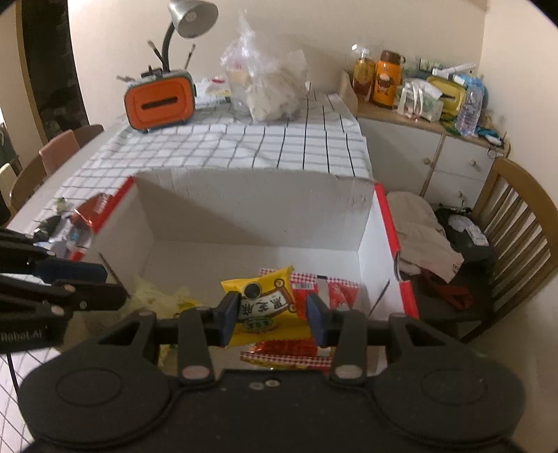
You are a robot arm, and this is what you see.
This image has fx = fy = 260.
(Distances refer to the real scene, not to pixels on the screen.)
The distance separating the spot at (419,202) and the spot at (488,305) is roughly 41.7 centimetres.
In camera coordinates, the spot at (419,202) has a depth of 76.4 centimetres.
The camera is separated from the spot at (488,305) by 57.9 centimetres.
In this image, the depth of the spot at (266,44) is roughly 47.5 centimetres.
Seen from the camera, of the spot at (416,314) and the spot at (80,255) the further one is the spot at (80,255).
